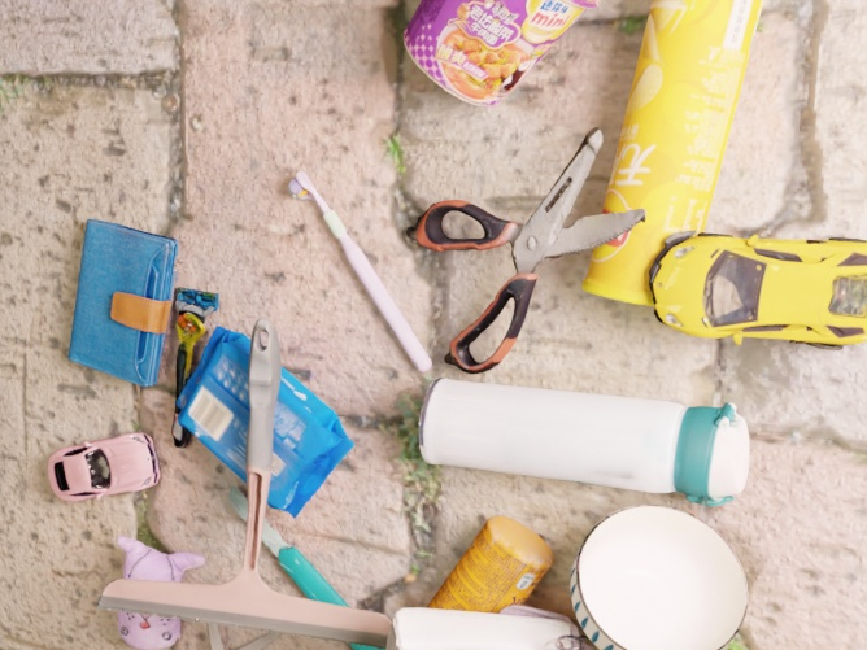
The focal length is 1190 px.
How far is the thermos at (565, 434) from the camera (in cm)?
85.3
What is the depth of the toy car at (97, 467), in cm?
110.2
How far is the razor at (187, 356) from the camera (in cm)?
104.4
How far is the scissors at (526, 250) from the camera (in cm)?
84.6
